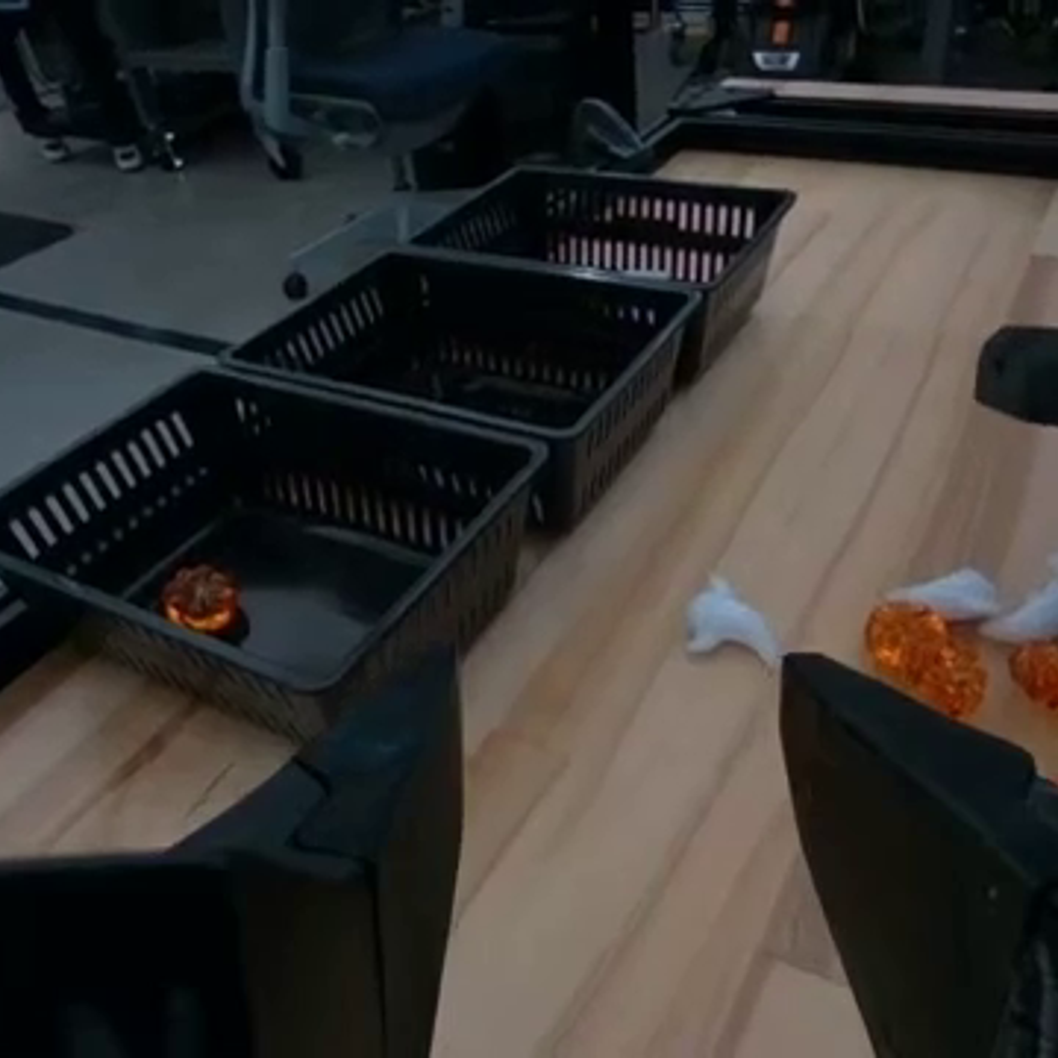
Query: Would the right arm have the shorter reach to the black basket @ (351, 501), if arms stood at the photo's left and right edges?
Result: No.
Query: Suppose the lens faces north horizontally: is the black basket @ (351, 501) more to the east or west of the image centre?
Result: West.
